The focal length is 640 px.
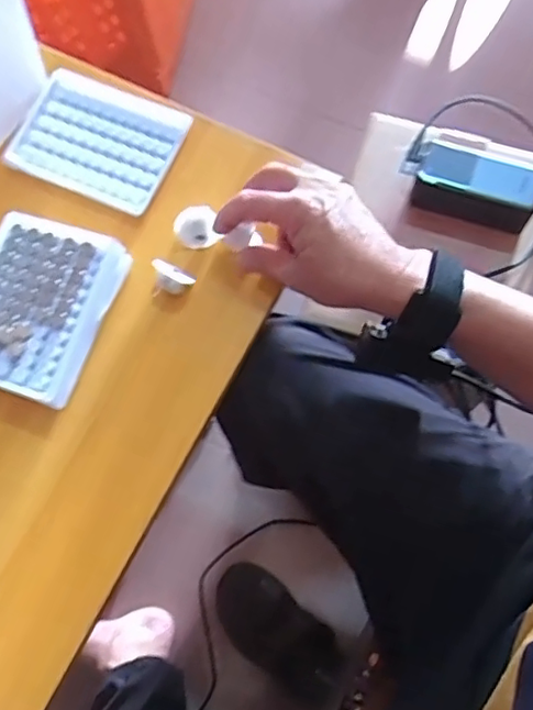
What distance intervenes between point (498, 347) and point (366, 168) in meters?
0.378

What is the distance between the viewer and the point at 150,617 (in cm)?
84.6

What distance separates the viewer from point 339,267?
1.467 feet

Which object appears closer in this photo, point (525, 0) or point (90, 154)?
point (90, 154)

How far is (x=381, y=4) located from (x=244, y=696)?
128.6 cm

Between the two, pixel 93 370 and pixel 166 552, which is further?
pixel 166 552

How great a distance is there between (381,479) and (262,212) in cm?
22.5

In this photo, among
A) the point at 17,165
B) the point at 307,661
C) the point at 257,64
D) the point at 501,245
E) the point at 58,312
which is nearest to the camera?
the point at 58,312

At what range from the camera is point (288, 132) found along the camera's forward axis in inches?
45.67

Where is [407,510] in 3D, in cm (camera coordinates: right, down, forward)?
(11.4, 12.6, 51.0)

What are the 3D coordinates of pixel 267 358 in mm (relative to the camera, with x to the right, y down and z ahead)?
(1, 4, 498)

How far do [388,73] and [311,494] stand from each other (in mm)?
1164

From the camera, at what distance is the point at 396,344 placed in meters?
0.476

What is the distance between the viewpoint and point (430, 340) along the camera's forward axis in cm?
46.2

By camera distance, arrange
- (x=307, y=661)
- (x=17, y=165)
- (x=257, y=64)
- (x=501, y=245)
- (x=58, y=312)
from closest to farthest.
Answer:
(x=58, y=312)
(x=17, y=165)
(x=501, y=245)
(x=307, y=661)
(x=257, y=64)

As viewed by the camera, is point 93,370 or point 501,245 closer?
point 93,370

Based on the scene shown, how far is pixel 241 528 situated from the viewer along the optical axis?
0.892 metres

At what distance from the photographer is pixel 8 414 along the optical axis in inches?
19.35

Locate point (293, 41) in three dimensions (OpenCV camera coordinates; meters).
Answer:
(0.057, -0.626, 1.350)

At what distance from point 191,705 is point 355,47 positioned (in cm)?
126.7

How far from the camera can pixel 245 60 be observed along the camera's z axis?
1292mm

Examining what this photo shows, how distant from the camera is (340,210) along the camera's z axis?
1.478 feet

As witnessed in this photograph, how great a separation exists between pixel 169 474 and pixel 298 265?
0.594ft
